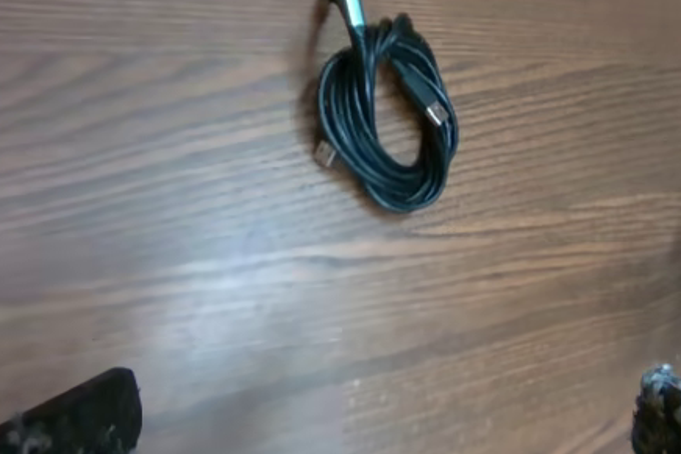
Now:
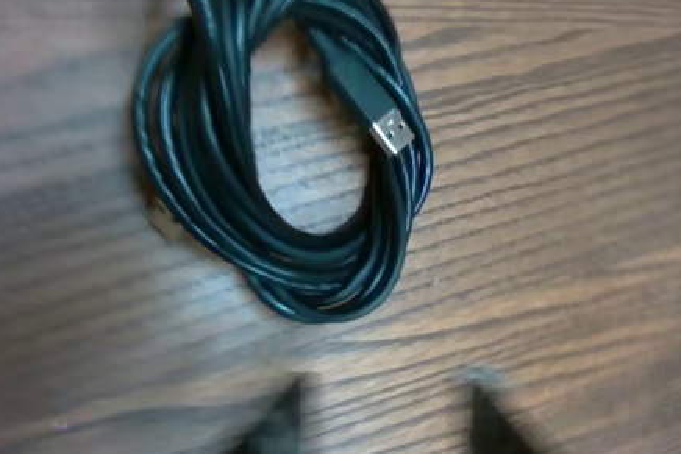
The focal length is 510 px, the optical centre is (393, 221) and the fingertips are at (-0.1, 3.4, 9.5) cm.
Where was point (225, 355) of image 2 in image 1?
[352, 231]
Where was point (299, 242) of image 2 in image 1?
[393, 167]
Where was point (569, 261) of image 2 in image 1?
[540, 200]
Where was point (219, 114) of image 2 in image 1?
[363, 97]
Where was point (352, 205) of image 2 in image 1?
[413, 157]
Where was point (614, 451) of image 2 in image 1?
[577, 321]
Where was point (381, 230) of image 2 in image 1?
[433, 167]
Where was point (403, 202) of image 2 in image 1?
[444, 151]
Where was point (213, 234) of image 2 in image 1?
[353, 159]
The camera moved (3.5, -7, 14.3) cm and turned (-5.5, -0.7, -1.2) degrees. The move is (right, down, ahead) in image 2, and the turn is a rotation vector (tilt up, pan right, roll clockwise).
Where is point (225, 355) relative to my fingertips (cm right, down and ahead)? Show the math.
Same point in image 1: (352, 231)
Lens distortion: small
With the camera's turn undone = (352, 231) rotated by (5.5, 0.7, 1.2) degrees = (358, 181)
Shift in y = 181 - 355 = -174 px
Pixels from centre = 181 - 221 = -40 px
Depth = (focal length * move down - pixels from centre * move ahead) / shift = (510 * (-7) - (-40) * 14.3) / (-174) = (-3570 - (-572)) / (-174) = -2998 / (-174) = 17.2 cm
Right of the camera = (x - centre x) * depth / focal length = (225 - 393) * 17.2 / 510 = -5.7 cm
Down from the camera = (y - centre y) * depth / focal length = (355 - 221) * 17.2 / 510 = 4.5 cm
Offset = (right, down, depth) - fingertips = (-5.7, 4.5, 17.2) - (-0.1, 3.4, 9.5) = (-5.6, 1.1, 7.7) cm
Is that point where the fingertips would close? no
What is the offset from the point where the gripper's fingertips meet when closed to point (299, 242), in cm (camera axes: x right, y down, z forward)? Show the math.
Same point in image 1: (393, 167)
Lens distortion: small
With the camera's turn undone = (393, 167) rotated by (5.5, 0.7, 1.2) degrees = (401, 117)
Shift in y = 117 - 242 = -125 px
Pixels from centre = 117 - 221 = -104 px
Depth = (focal length * move down - pixels from centre * move ahead) / shift = (510 * (-7) - (-104) * 14.3) / (-125) = (-3570 - (-1487.2)) / (-125) = -2082.8 / (-125) = 16.7 cm
Right of the camera = (x - centre x) * depth / focal length = (299 - 393) * 16.7 / 510 = -3.1 cm
Down from the camera = (y - centre y) * depth / focal length = (242 - 221) * 16.7 / 510 = 0.7 cm
Offset = (right, down, depth) - fingertips = (-3.1, 0.7, 16.7) - (-0.1, 3.4, 9.5) = (-3.0, -2.7, 7.2) cm
Is that point where the fingertips would close? no
